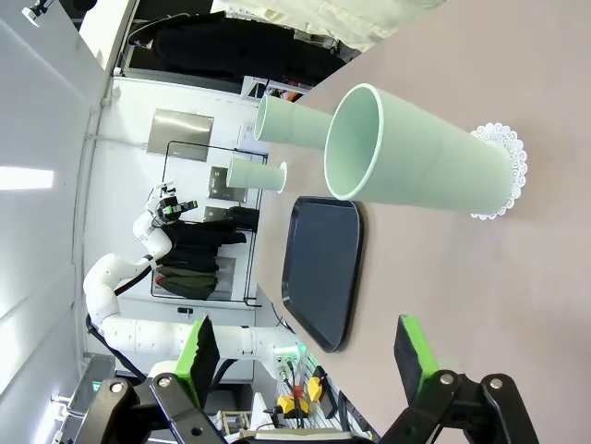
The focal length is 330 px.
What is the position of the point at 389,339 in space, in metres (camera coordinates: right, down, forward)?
(0.120, 0.140, 0.412)

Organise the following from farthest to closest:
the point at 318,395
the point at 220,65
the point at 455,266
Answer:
the point at 220,65, the point at 318,395, the point at 455,266

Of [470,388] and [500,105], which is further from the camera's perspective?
[500,105]

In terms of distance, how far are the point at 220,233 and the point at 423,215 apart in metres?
3.908

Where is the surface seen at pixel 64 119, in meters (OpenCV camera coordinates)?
(-2.447, -1.183, 2.769)

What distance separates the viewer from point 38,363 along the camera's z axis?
2647 mm

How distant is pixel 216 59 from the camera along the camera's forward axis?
209.4cm

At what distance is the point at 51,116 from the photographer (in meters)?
2.481

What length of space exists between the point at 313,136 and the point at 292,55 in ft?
6.454

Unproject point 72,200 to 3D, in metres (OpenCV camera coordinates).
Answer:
(-2.697, -0.389, 3.373)

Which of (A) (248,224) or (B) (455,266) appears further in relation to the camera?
(A) (248,224)

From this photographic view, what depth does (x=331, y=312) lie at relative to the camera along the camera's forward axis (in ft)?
1.905

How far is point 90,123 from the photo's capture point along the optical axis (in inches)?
134.39

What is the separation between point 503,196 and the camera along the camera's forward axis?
0.264m

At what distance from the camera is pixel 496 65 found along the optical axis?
274 millimetres

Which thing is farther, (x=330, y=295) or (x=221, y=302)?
(x=221, y=302)

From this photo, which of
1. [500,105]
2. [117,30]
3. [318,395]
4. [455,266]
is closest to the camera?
[500,105]

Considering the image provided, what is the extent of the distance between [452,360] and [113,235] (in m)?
4.401

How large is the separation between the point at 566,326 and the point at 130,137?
4442mm

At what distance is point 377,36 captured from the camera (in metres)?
0.675

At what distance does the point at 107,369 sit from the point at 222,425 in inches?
86.55

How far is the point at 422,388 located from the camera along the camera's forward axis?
0.317ft

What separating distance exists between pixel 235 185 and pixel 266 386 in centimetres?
359.4
